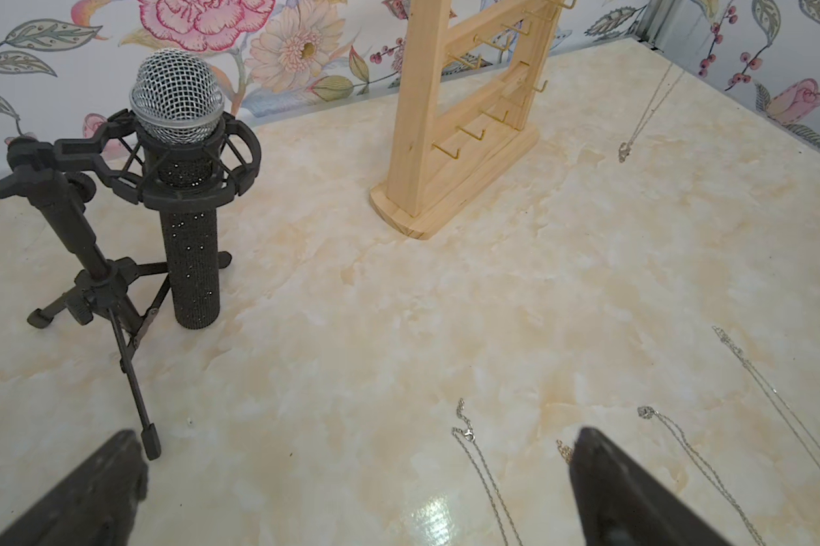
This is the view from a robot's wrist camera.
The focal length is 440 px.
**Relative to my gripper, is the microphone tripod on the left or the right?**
left

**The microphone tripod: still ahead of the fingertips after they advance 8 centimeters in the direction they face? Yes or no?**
yes

